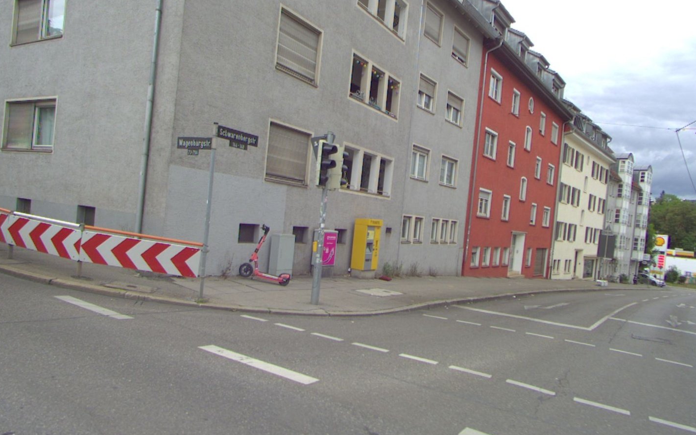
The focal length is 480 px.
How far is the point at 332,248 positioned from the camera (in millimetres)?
13817

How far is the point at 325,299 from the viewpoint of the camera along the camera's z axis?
34.5 ft

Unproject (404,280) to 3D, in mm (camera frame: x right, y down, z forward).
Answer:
(2047, 2204, 17548)

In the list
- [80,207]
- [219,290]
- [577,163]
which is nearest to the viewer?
[219,290]

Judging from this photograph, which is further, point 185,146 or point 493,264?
point 493,264

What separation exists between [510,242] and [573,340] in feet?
66.9

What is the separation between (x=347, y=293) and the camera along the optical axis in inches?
471

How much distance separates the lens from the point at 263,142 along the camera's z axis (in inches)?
456

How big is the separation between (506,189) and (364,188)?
46.2 feet

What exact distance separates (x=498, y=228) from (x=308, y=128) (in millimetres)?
17481

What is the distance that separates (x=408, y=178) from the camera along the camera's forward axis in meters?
18.7

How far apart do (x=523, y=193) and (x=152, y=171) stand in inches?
1031

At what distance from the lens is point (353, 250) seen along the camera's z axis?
49.9 ft

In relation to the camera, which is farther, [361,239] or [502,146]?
[502,146]

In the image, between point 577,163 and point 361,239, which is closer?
point 361,239

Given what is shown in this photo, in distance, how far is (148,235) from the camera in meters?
9.65

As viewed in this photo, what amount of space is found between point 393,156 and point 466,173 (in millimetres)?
7083

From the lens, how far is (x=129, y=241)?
26.5ft

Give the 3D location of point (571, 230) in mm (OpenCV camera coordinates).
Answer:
(19399, 1084, 42423)

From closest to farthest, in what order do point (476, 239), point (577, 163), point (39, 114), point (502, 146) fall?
1. point (39, 114)
2. point (476, 239)
3. point (502, 146)
4. point (577, 163)

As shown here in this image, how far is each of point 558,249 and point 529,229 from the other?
28.1 ft

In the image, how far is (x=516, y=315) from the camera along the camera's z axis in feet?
42.3

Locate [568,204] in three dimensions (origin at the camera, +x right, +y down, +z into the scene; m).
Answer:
(17.98, -1.06, 40.02)
